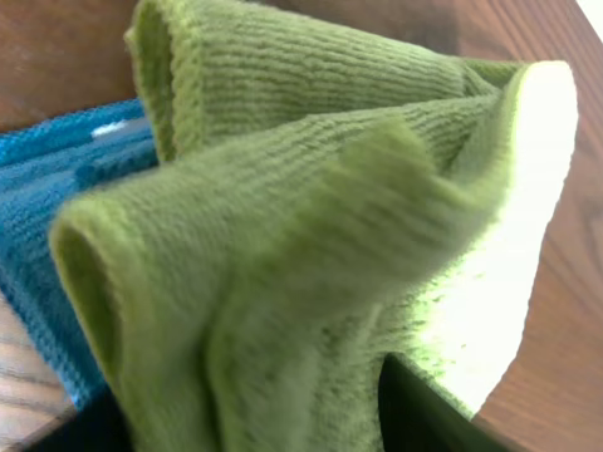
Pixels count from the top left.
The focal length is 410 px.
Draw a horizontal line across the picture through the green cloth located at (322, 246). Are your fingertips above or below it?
below

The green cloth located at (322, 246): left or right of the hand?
right

